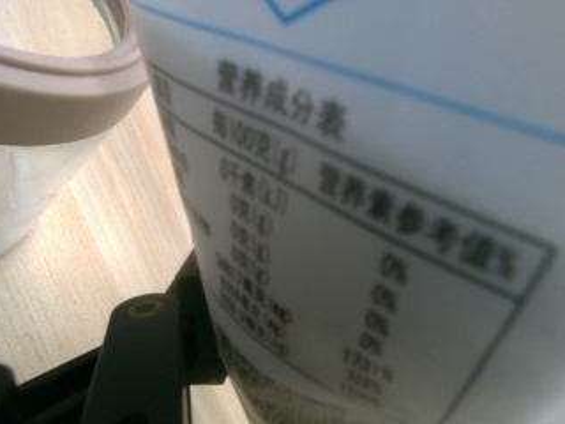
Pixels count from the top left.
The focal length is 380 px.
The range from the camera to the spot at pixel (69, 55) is 19.1cm.
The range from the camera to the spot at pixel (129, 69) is 8.0cm.
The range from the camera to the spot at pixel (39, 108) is 6.6cm.
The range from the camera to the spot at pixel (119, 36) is 8.8cm.
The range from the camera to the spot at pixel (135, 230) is 17.2cm.
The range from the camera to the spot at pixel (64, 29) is 19.7cm.
